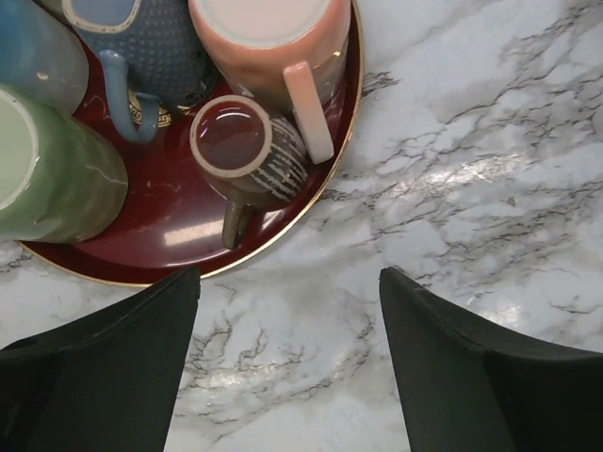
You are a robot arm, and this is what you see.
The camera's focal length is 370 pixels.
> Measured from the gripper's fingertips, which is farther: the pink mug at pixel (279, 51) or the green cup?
green cup
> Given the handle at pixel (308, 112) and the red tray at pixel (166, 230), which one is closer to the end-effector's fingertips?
handle
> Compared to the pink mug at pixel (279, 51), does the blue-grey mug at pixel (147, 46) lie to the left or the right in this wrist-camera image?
left
